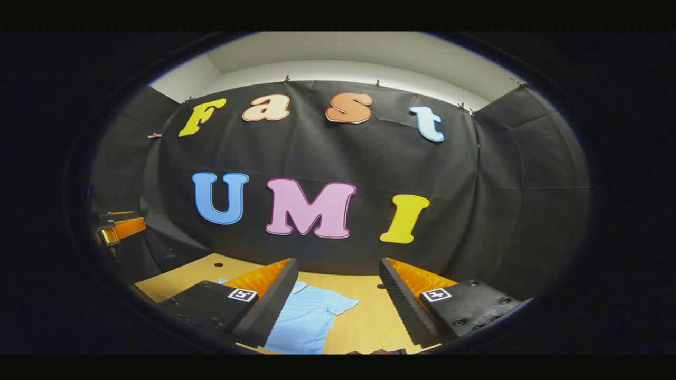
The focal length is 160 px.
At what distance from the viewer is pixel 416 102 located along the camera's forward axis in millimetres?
546

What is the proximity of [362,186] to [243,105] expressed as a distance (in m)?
0.768

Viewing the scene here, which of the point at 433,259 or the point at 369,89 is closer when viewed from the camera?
the point at 369,89

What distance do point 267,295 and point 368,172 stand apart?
2.055 ft

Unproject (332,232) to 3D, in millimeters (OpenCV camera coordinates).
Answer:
(-24, 151, 708)

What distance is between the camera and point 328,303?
550 millimetres

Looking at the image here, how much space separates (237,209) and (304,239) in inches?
14.47

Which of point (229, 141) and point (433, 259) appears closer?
point (229, 141)

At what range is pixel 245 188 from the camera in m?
0.630

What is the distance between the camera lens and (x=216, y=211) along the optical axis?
624 millimetres

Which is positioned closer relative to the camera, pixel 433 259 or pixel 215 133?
pixel 215 133

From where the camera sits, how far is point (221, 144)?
0.555m

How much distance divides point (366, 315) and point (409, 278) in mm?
632

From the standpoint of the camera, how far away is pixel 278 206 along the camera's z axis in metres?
0.655

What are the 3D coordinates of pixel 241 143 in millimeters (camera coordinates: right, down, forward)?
(-442, -307, 571)

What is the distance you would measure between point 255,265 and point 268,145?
736 mm

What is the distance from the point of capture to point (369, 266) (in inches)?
30.90

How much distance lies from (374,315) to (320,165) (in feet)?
2.506

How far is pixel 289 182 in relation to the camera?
632 millimetres

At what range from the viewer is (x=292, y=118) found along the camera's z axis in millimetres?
565

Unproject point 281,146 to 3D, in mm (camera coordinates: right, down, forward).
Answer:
(-238, -264, 598)
